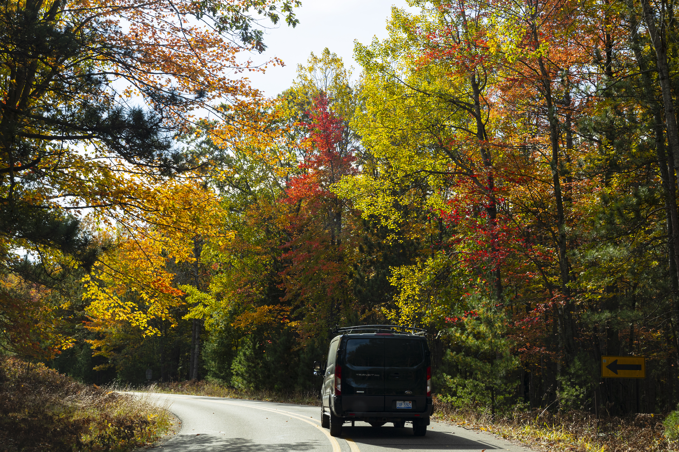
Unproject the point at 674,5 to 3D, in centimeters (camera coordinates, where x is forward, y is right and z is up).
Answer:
(1210, 764, 504)

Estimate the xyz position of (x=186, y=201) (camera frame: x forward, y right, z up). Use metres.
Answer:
(13.17, -3.80, 0.61)

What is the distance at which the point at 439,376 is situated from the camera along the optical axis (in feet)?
59.4

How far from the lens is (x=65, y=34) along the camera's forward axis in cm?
855

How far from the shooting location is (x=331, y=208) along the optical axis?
27500 millimetres

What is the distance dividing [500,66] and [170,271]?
3420 centimetres

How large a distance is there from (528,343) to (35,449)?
1621 cm

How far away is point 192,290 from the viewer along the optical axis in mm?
33594

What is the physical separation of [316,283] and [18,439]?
18.5m

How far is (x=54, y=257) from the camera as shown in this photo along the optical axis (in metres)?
12.6

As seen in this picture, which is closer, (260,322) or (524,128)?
(524,128)

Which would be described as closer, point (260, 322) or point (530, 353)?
point (530, 353)

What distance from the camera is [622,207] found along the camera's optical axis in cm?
1062

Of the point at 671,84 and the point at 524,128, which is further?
the point at 524,128

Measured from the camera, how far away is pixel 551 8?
16625 mm

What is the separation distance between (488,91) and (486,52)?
21.2 feet

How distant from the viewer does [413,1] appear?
61.5 ft

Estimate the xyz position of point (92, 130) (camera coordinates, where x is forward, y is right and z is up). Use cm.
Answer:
(938, -437, 169)

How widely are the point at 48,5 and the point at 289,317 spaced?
21751 mm

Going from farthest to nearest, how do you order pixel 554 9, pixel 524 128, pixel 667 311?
pixel 524 128, pixel 554 9, pixel 667 311

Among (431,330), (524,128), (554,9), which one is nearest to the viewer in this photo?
(554,9)

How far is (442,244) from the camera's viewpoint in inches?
779

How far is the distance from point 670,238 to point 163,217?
36.2ft
